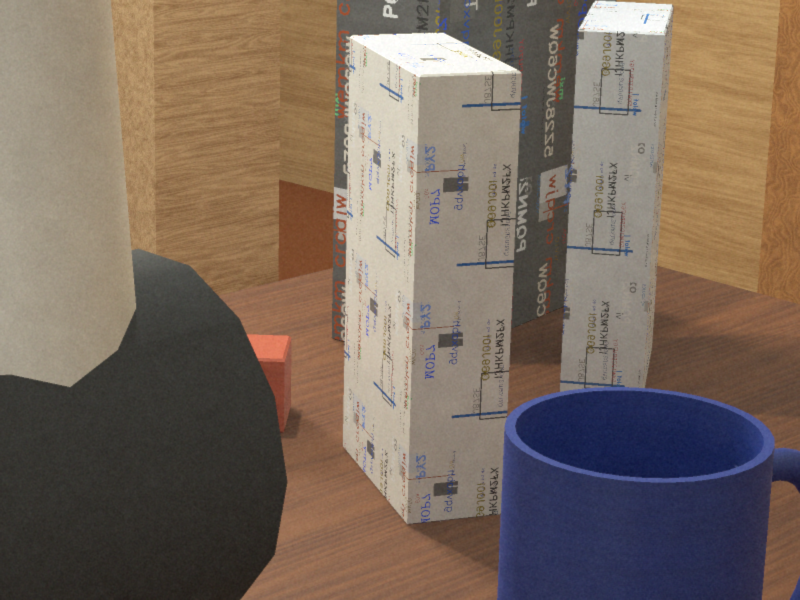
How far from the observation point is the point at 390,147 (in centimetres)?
75.7

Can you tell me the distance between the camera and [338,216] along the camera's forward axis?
0.965 meters

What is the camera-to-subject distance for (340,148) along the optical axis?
37.61 inches

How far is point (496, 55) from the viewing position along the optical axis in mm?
948

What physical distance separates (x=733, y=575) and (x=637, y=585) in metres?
0.029

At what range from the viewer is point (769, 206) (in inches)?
123.36

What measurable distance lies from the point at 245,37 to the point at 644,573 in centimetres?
300.5

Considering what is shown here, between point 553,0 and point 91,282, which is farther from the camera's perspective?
point 553,0

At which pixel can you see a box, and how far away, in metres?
(615,194), 0.879 metres

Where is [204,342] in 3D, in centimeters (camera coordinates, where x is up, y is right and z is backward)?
(-1.0, -4.4, -45.7)

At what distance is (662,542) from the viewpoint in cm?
54.8

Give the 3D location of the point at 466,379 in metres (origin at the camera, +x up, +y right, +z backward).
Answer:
(-0.030, 0.025, -0.760)

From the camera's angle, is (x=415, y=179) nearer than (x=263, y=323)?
Yes

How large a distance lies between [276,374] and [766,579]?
0.759 feet

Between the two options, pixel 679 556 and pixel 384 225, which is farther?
pixel 384 225

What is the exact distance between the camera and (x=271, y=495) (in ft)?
1.516

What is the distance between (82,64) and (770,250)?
279.6 centimetres

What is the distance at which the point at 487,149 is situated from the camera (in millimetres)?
736
